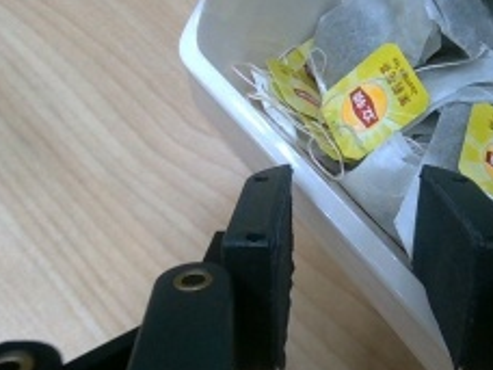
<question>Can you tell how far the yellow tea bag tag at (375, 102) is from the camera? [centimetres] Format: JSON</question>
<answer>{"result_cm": 16.1}</answer>
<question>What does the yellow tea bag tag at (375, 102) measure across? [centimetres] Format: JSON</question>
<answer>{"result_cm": 3.4}</answer>
